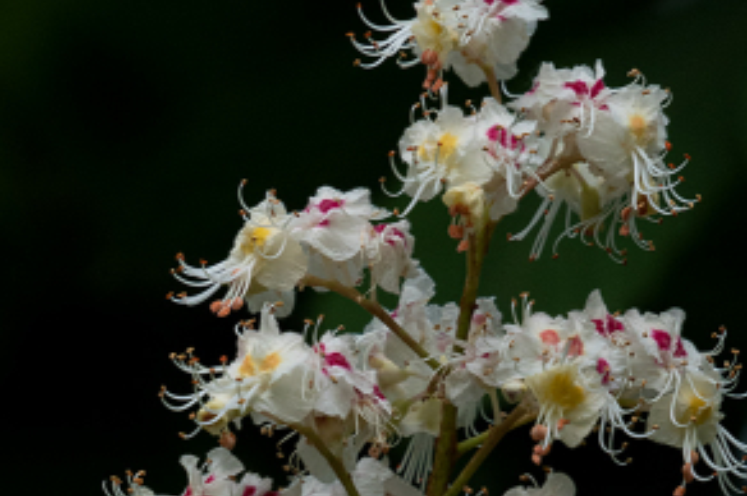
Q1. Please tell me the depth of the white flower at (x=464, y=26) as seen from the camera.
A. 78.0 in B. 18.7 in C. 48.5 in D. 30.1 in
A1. B

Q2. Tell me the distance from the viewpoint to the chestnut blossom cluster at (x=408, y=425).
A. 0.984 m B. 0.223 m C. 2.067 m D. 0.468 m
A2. D

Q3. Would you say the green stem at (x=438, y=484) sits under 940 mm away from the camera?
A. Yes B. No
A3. A

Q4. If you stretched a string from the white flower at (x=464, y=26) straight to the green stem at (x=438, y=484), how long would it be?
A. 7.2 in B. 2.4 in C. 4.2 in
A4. C

